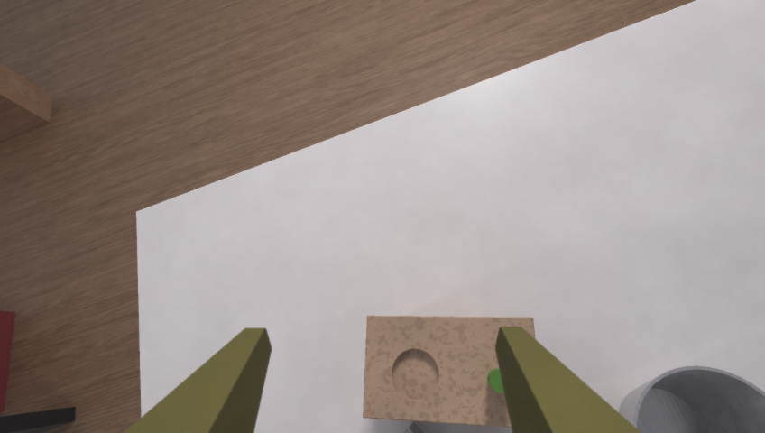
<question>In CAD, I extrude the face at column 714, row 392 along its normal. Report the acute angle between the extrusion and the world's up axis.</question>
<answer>Around 76 deg</answer>
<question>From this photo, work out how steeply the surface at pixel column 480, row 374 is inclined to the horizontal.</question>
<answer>Around 0 deg</answer>
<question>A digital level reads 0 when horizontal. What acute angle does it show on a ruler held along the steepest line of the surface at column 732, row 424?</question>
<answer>Around 76 deg</answer>
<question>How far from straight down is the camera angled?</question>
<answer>Around 23 deg</answer>
